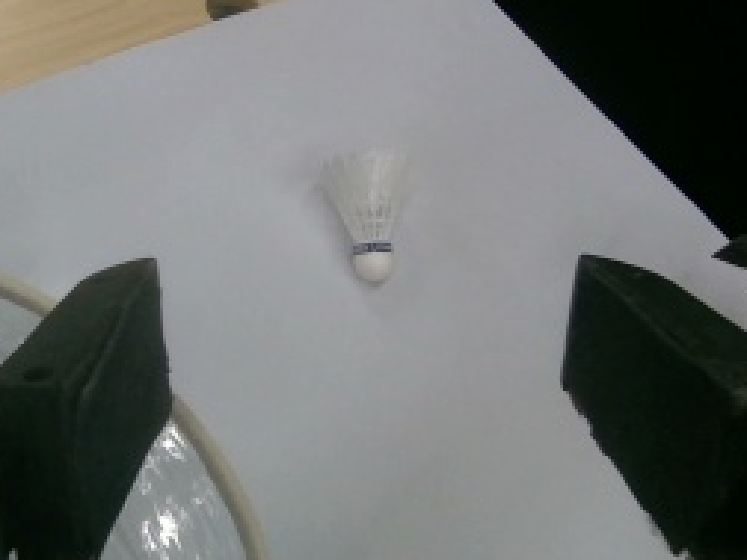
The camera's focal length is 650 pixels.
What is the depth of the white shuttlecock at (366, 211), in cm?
41.1
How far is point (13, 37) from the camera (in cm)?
44.2
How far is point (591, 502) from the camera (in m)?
0.412
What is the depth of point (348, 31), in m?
0.532
